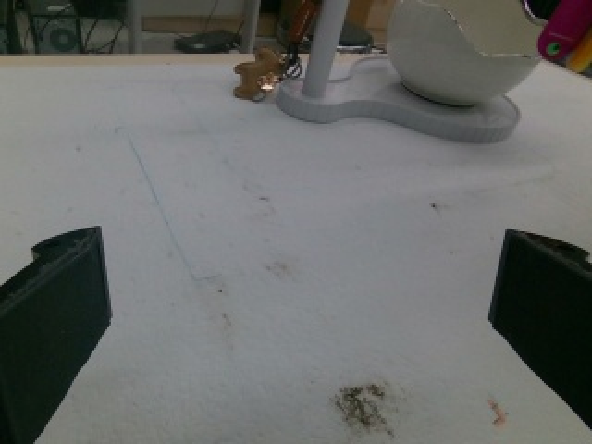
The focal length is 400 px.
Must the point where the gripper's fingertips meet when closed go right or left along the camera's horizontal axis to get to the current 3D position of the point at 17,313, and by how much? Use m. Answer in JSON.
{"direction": "left", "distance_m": 0.040}

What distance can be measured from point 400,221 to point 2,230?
217 millimetres

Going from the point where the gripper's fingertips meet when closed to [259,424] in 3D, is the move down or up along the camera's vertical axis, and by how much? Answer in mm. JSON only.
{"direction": "down", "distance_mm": 65}

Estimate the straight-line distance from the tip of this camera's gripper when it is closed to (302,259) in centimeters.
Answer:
9.7

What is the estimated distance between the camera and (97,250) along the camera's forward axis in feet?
0.264

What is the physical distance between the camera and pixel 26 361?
57mm

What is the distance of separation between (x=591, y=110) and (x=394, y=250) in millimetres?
435

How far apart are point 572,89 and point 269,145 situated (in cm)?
48.7

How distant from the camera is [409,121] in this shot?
0.362 m

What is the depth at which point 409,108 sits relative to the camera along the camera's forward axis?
0.363 m

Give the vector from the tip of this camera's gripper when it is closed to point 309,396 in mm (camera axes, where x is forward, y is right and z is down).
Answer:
(40, 6, 59)

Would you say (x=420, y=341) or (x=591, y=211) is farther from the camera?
(x=591, y=211)

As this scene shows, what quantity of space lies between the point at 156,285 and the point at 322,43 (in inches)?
9.25

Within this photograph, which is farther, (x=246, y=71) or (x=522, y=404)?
(x=246, y=71)

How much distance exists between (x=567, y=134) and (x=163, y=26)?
7.518 ft

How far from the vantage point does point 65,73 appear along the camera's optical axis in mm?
314

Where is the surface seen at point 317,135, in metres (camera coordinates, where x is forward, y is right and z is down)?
(0.318, 0.016, -0.067)

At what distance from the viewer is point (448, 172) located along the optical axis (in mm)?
315

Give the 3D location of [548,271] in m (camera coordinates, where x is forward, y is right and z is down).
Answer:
(0.081, 0.048, 0.009)

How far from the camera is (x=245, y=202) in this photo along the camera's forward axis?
0.234m

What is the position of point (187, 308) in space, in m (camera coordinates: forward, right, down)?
(0.171, -0.047, 0.037)

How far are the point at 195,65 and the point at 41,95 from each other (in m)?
0.147

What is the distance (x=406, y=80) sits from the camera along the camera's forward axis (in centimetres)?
38.7

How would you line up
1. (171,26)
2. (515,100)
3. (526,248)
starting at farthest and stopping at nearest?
1. (171,26)
2. (515,100)
3. (526,248)

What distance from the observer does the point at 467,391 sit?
0.172m

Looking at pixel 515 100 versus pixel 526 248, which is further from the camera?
pixel 515 100

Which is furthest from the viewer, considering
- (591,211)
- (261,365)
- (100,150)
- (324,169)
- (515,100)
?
(515,100)
